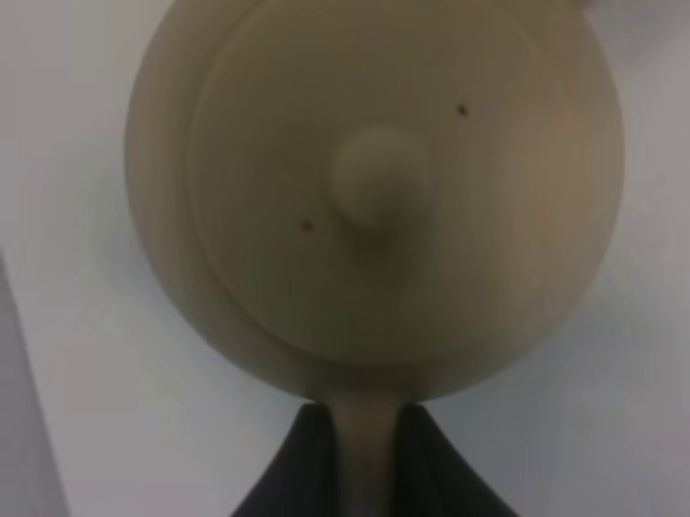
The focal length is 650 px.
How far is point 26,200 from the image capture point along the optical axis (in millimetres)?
239

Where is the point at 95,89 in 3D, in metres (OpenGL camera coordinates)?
(-0.081, 0.054, -0.216)

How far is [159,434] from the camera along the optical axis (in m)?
0.247

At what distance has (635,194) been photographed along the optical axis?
0.587 ft

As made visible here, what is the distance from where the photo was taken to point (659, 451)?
0.646 ft

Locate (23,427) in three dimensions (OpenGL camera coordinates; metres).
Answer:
(-0.132, -0.071, -0.274)

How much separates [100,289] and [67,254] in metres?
0.017

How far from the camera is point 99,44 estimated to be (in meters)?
0.210

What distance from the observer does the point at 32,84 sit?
224 mm

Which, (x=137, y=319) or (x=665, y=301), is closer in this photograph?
(x=665, y=301)

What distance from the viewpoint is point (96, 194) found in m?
0.227

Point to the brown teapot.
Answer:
[372,194]

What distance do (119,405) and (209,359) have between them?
52mm

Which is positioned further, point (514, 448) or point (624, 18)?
point (514, 448)

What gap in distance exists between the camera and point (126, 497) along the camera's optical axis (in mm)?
264

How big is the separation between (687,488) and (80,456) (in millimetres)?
221

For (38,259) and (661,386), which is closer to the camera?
(661,386)

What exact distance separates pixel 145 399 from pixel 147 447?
20 millimetres
